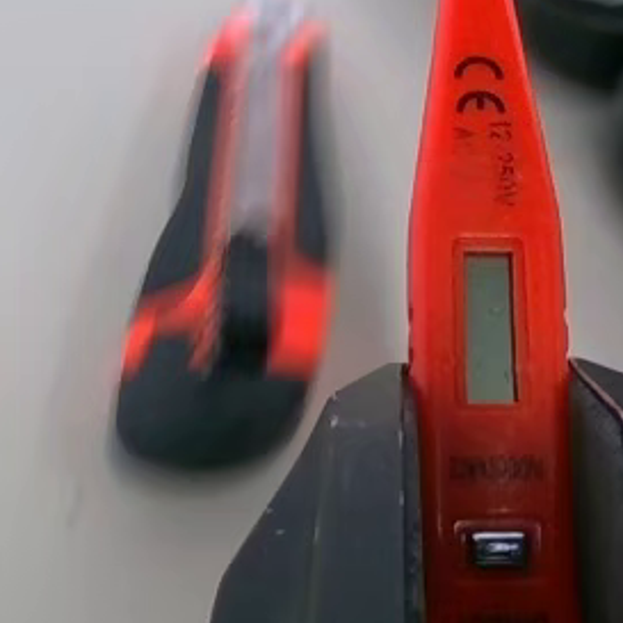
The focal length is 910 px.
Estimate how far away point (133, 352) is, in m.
0.164
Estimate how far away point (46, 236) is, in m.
0.185
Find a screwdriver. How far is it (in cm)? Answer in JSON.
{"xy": [227, 332], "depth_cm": 16.2}
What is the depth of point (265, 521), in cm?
7.3
